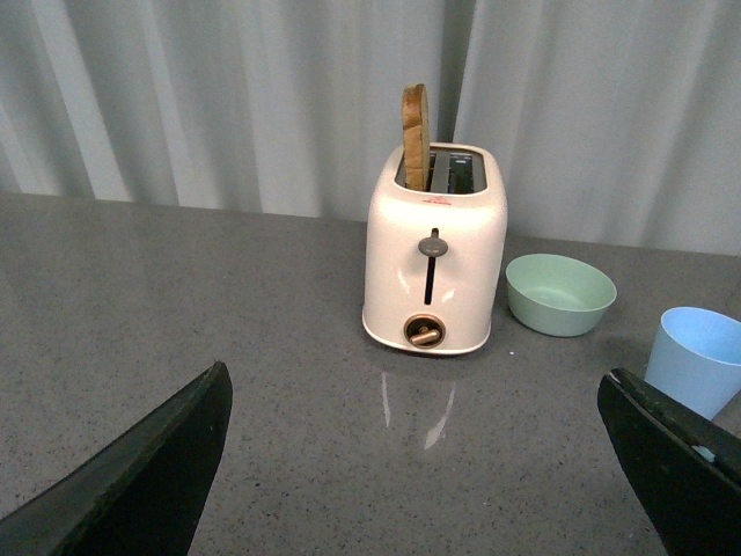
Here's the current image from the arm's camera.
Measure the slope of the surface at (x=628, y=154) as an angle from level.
Approximately 87°

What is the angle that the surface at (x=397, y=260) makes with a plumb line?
Approximately 2°

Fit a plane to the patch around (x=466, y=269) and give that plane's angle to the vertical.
Approximately 4°

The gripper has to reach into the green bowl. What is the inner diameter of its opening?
Approximately 12.1 cm

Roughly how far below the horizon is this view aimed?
Approximately 31°

